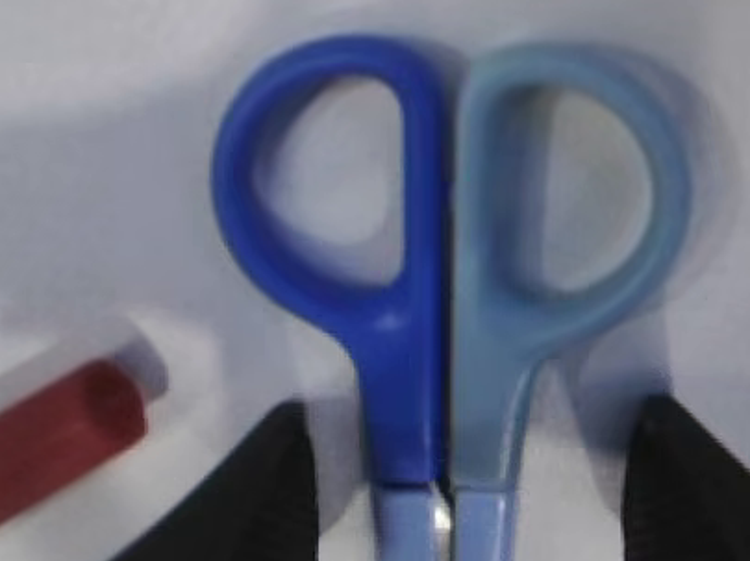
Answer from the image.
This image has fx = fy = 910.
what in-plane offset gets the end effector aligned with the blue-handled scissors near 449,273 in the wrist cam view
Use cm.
The move is 0.2 cm to the left and 2.6 cm up.
